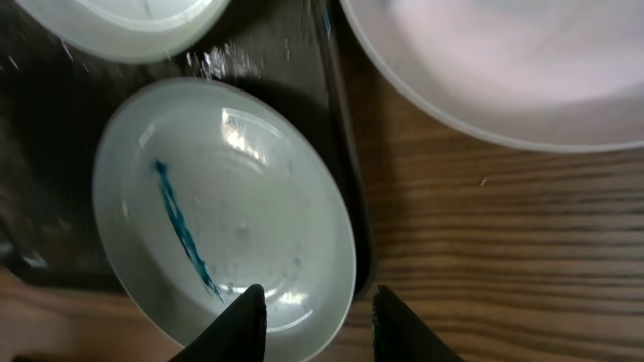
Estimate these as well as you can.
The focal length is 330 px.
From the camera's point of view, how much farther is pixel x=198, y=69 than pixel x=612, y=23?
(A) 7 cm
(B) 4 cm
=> (A) 7 cm
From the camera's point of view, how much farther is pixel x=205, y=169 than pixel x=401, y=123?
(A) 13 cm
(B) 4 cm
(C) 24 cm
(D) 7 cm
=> (B) 4 cm
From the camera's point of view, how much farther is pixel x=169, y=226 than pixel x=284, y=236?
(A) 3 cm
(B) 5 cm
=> (A) 3 cm
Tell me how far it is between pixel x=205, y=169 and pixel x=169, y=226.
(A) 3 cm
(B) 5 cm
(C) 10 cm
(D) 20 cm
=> (B) 5 cm
